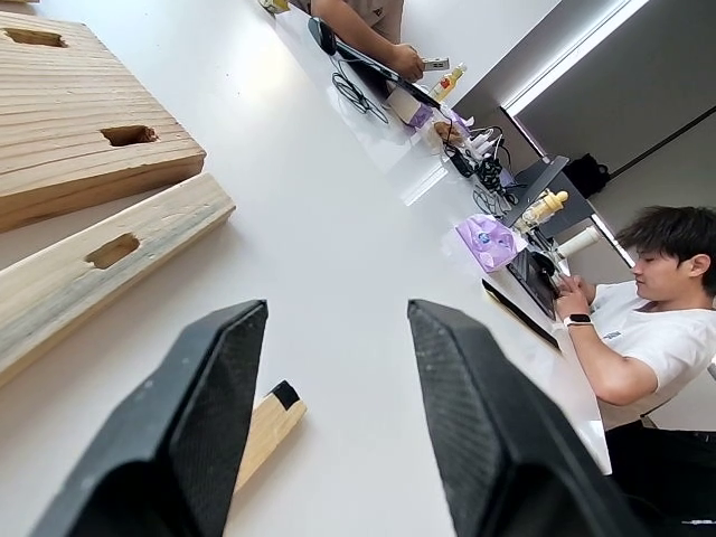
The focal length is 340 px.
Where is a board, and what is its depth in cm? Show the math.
Pixel: (53, 290)
Opposite edges: (73, 235), (118, 296)
Apparent span = √((118 - 73)² + (296 - 235)²) = 76 px
True span ≈ 3.5 cm
Depth = focal length × true span / apparent span = 340 × 3.5 / 76 = 15.7 cm
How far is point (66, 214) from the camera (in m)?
0.191
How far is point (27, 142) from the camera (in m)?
0.174
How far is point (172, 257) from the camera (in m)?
0.219
